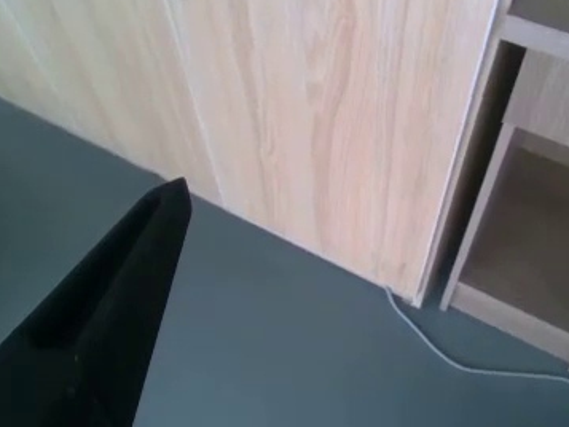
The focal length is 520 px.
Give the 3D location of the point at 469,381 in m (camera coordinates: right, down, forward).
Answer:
(0.361, 0.328, 0.993)

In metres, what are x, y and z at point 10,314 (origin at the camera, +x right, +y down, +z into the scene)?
(-0.532, 0.200, 1.105)

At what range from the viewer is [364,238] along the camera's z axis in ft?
3.048

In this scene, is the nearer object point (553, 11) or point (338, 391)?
point (553, 11)

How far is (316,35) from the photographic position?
648mm

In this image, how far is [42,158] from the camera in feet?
4.360

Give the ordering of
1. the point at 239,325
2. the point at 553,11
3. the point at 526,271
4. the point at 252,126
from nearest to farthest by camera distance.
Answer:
the point at 553,11 < the point at 252,126 < the point at 526,271 < the point at 239,325

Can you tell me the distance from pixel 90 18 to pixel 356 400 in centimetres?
80.4

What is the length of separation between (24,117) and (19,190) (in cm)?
23.7

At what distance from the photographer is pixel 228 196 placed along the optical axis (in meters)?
1.081

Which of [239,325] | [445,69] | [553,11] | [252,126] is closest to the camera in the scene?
[553,11]

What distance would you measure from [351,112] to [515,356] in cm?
63.9

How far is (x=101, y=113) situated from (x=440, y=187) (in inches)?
28.27

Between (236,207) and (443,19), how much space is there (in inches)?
25.53

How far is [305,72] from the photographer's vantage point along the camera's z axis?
0.705 metres

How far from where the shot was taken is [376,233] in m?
0.894

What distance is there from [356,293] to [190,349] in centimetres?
34.9

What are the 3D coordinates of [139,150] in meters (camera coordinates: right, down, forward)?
(-0.295, -0.128, 1.142)

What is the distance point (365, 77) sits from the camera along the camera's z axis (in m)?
0.654

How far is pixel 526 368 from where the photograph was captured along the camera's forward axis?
0.999 m

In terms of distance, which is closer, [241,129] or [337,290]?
[241,129]

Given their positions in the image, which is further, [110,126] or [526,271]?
[110,126]

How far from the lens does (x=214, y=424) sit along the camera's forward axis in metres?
0.974
